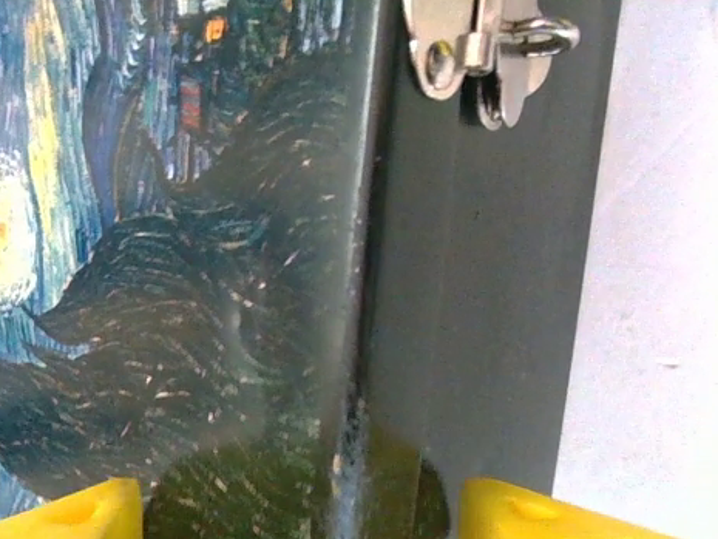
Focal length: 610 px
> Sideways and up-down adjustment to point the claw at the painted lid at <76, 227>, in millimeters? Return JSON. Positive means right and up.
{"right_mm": -38, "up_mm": 36}
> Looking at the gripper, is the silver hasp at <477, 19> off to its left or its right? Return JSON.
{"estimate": "right"}
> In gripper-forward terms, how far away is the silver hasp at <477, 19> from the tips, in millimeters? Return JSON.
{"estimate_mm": 9}
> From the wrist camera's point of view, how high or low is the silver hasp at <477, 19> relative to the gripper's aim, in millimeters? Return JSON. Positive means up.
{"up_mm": 69}
